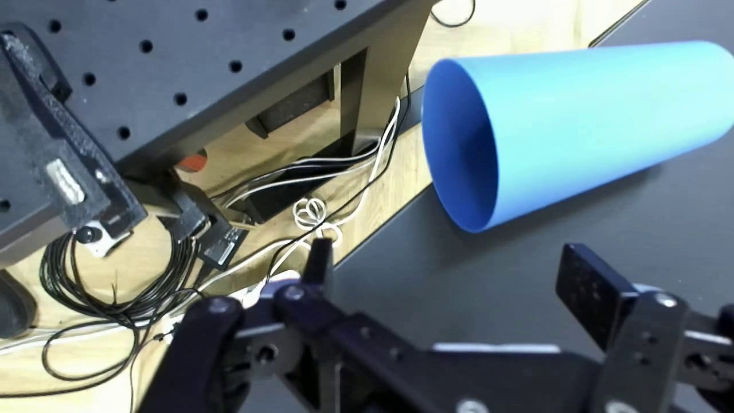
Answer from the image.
Please report the distance between the lens and the spot at pixel x=293, y=23. Measure in centimeters. Leave out the unit.
20.5
How far into the scene is the spot at pixel x=449, y=187, counting from the camera in centimeters? Leave out the unit.
23.8
What's the camera depth reading for the blue cup at x=585, y=126 in centimeters? Leave out the unit.
18.3
The perforated tabletop at x=172, y=63 to the blue cup at x=585, y=126, how far in centimeters? Leave out the unit.
19.1
What's the z-distance of the perforated tabletop at x=172, y=63 from the camera in centimeters? Leave out the unit.
20.0
Looking from the camera, how much further away is the spot at pixel x=659, y=276 than the spot at pixel x=629, y=78 in centimeters? Leave out the unit.
7.4
Between the spot at pixel x=449, y=187 and the spot at pixel x=256, y=313, what's the distance in centimeters? Leave out the unit.
15.1
